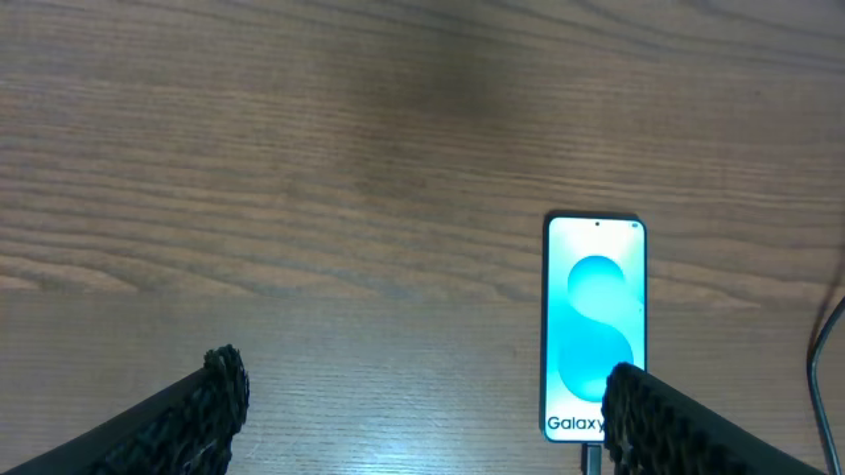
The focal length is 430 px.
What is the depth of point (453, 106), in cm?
31.3
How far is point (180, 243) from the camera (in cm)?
28.5
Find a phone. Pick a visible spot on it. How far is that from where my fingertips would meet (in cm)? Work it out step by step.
Where the fingertips would meet: pixel (420, 389), depth ≈ 9.5 cm
Phone: pixel (594, 242), depth ≈ 30.6 cm
Forward = object depth − fingertip depth = 30.6 − 9.5 = 21.1 cm
Right of the fingertips ≈ 12.2 cm
Down from the fingertips ≈ -3.1 cm
Straight-line distance = √(forward² + right² + down²) = √(21.1² + 12.2² + (-3.1)²) = 24.6 cm
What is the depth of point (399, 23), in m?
0.314
